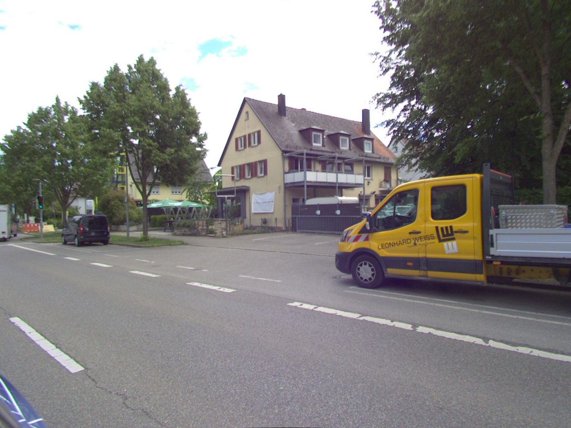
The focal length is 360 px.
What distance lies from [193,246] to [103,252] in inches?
176

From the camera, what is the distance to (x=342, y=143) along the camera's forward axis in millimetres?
35021

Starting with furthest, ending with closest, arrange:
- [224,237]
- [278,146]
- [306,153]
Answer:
[278,146] > [306,153] > [224,237]

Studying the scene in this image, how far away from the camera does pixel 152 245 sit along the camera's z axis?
1959 centimetres

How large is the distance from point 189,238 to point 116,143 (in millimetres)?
8370

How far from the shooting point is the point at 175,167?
19.9 m

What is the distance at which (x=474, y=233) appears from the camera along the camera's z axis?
592cm

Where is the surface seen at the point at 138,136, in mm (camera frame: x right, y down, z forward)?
(-7423, -3820, 18071)

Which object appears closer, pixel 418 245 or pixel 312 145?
pixel 418 245

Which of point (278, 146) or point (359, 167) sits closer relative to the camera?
point (278, 146)

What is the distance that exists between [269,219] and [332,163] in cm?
832

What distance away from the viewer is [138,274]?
9.98m

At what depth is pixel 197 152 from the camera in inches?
788

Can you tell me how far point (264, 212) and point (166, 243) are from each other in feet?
38.7

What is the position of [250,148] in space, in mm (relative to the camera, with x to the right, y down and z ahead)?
(-3166, -5791, 32145)

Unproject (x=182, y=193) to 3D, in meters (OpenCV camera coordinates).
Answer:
(-13.73, -2.69, 47.77)

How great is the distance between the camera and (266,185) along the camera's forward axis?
30.4 metres

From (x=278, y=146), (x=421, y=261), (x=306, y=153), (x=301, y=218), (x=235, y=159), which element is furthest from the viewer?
(x=235, y=159)

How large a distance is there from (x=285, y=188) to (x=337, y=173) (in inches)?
178

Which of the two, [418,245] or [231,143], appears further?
[231,143]

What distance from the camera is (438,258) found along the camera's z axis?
20.8 feet

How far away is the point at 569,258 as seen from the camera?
5.02 meters

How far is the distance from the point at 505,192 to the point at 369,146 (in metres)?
30.5
